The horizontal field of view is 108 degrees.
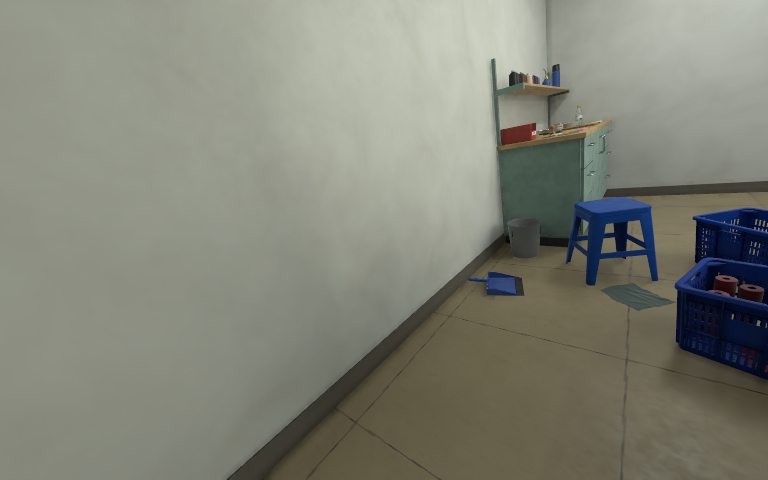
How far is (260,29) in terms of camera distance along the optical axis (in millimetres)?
904

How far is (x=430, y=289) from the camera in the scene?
1.730 m

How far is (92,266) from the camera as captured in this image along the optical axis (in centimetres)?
65.7

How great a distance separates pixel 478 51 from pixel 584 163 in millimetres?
1098

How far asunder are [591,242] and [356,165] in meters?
1.443

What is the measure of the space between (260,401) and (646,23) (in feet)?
14.074

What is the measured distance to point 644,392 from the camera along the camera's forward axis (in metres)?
1.018

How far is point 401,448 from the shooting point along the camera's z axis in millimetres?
993

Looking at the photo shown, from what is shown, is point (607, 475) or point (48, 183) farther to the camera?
point (607, 475)

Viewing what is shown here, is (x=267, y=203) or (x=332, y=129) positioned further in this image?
(x=332, y=129)

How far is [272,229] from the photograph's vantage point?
3.186ft

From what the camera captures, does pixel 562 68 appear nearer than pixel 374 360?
No

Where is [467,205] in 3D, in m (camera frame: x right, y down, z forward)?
(0.597, -0.247, 2.026)

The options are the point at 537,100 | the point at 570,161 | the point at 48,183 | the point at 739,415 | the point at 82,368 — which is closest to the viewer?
the point at 48,183

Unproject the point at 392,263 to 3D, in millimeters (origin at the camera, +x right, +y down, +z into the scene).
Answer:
(43, 120, 1451)

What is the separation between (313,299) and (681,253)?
2350 millimetres

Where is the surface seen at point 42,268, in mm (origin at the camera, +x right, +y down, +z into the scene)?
(-726, 61, 602)

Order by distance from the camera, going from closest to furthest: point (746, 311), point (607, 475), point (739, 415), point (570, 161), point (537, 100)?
point (607, 475)
point (739, 415)
point (746, 311)
point (570, 161)
point (537, 100)

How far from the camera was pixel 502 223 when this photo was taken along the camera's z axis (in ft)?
8.359

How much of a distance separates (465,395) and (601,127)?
8.600 ft

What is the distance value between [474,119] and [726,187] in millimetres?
2748

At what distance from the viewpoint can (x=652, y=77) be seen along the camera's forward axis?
2.794 metres

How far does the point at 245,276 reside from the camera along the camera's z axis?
0.914 m
